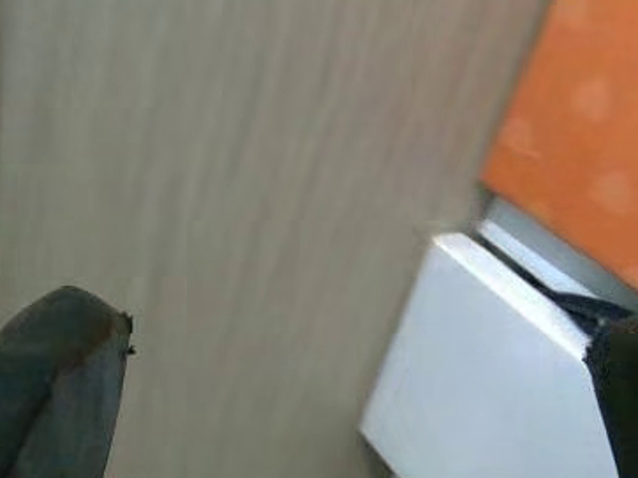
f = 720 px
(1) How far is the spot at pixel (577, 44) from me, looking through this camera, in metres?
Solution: Approx. 0.338 m
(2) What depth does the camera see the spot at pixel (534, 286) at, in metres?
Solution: Approx. 0.371 m
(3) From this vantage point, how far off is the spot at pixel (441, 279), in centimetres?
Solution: Approx. 38.7 cm
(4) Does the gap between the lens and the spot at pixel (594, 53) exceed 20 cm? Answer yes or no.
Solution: Yes
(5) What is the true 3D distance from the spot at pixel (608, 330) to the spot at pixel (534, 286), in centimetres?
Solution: Approx. 28.1 cm
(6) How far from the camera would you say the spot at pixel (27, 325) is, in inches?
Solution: Approx. 3.1 in
